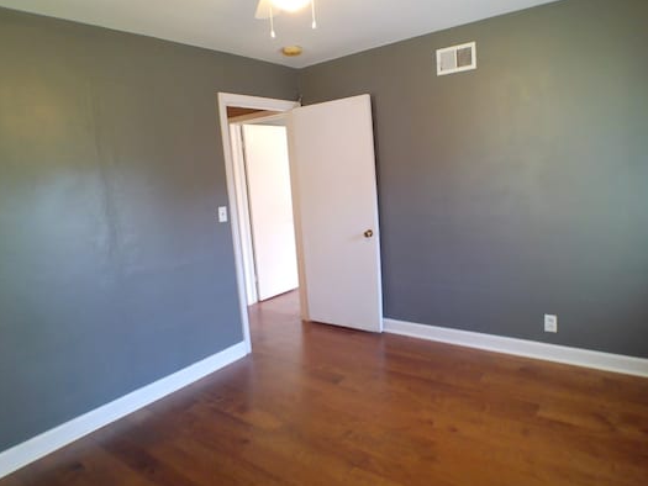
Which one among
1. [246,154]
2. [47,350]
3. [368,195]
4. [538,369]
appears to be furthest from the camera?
[246,154]

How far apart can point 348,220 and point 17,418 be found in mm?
2527

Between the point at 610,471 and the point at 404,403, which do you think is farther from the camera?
the point at 404,403

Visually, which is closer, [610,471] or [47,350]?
[610,471]

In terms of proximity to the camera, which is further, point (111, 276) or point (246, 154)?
point (246, 154)

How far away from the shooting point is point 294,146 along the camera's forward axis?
377 cm

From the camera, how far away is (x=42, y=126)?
228cm

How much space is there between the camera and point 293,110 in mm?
3695

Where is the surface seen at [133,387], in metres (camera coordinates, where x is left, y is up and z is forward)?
(1.22, -0.93, 2.72)

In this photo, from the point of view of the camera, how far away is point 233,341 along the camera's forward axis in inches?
131

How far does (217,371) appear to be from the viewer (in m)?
3.16

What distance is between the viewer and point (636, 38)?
233cm

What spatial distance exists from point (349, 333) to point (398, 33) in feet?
8.04

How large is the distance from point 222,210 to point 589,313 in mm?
2648

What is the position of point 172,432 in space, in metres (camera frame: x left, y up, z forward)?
(0.87, -1.09, 2.45)

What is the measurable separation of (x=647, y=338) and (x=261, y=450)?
2405 mm

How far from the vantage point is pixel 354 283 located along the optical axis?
3.67 metres

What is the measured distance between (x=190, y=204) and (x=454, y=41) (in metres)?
2.20

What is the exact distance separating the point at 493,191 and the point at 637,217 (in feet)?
2.81

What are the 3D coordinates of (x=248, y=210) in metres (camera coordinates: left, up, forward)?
(0.87, 0.38, 4.83)

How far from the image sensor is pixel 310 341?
363cm

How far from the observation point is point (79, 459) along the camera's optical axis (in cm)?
228

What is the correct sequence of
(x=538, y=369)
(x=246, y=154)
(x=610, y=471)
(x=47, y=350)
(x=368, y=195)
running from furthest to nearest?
1. (x=246, y=154)
2. (x=368, y=195)
3. (x=538, y=369)
4. (x=47, y=350)
5. (x=610, y=471)
